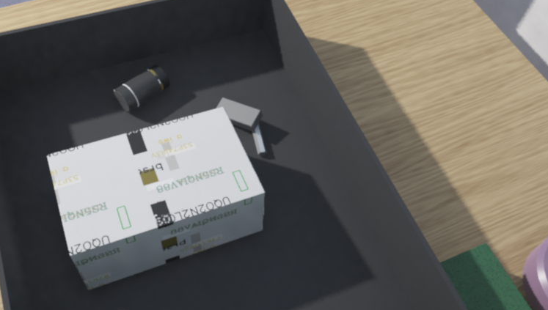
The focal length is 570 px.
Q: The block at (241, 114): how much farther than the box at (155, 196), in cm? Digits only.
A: 11.0
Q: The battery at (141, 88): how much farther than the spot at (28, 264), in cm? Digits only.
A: 8.0
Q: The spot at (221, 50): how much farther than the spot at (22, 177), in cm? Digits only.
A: 10.4
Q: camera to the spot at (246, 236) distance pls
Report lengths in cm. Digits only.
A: 50.2
